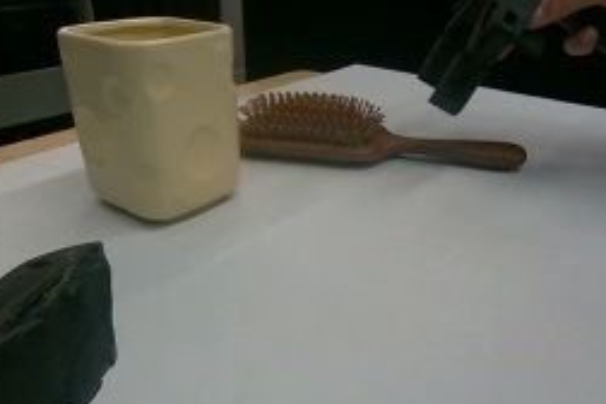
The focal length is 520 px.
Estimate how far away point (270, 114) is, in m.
0.413
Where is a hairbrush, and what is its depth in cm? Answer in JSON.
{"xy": [304, 126], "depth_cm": 40.1}
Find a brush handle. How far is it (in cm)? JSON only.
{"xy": [484, 155], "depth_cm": 41.3}
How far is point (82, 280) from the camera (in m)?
0.082
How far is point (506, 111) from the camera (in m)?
0.560
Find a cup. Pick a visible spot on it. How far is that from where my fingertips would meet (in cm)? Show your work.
Where the fingertips would meet: at (364, 280), depth ~ 11.4 cm
Cup: at (147, 66), depth ~ 27.5 cm
Ahead = object depth - fingertip depth = 27.5 - 11.4 = 16.1 cm
Right of the fingertips ~ -10.0 cm
Down from the fingertips ~ -10.3 cm
Straight-line distance = sqrt(ahead**2 + right**2 + down**2) = sqrt(16.1**2 + (-10.0)**2 + (-10.3)**2) = 21.6 cm
